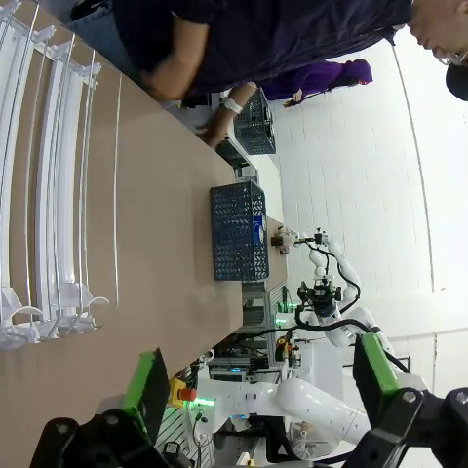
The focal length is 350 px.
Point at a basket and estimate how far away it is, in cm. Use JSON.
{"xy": [237, 204], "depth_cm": 96.6}
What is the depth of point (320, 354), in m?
3.001
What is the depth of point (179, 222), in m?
0.809
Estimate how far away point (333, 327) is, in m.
1.213
